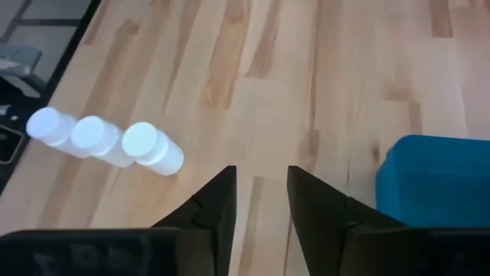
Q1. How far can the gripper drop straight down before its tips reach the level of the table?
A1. Around 169 millimeters.

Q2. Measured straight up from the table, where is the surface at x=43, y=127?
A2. Around 71 millimeters.

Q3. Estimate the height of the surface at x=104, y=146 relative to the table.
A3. Around 58 millimeters.

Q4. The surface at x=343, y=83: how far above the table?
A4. Around 0 millimeters.

